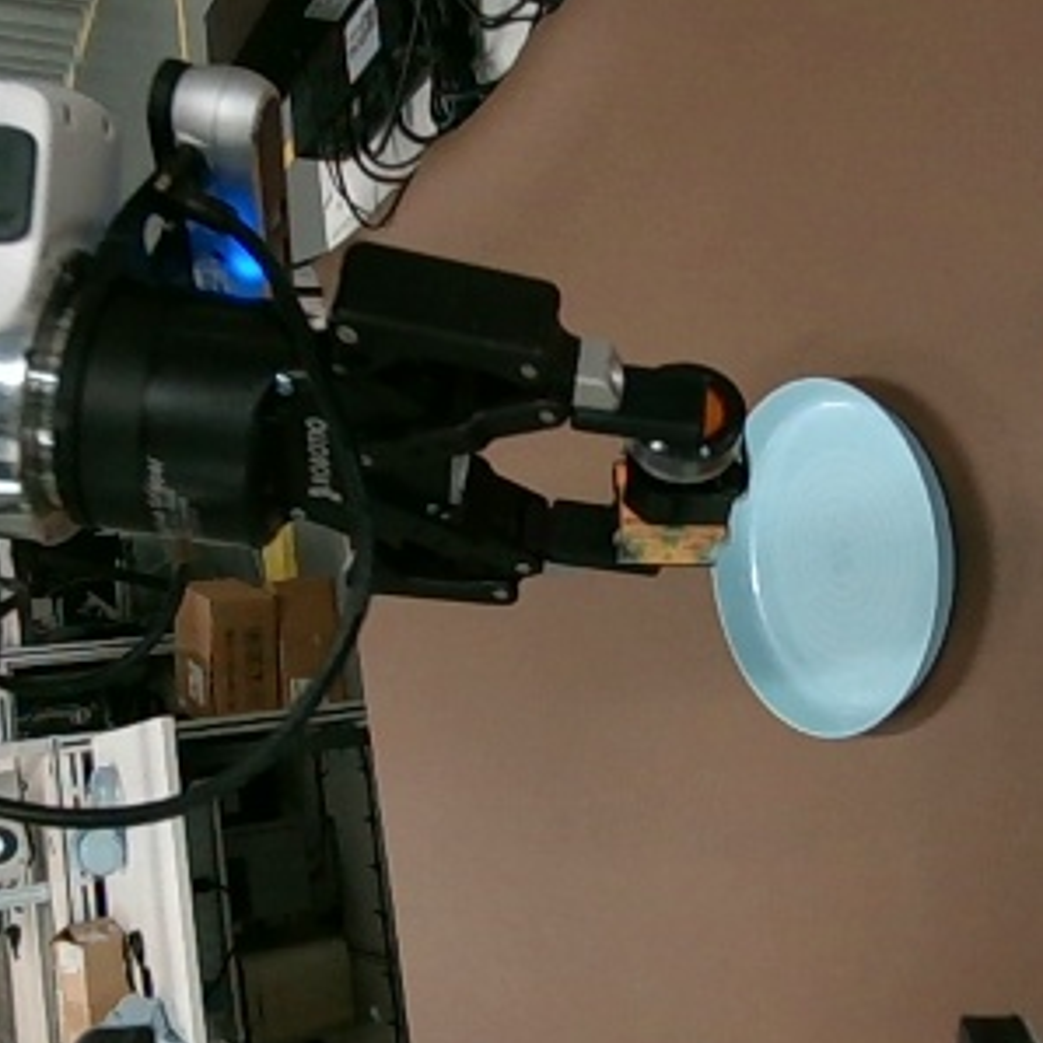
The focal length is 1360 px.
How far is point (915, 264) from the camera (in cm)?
64.9
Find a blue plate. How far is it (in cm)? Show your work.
Position in the image: (831, 575)
Edges: (799, 729), (876, 405)
Size in pixels = √((876 − 799)² + (729 − 405)²) = 333 px
True size ≈ 17.7 cm
Depth = focal length × true size / size in pixels = 1360 × 17.7 / 333 = 72.3 cm
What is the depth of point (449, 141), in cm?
109.0
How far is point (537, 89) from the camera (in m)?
0.962
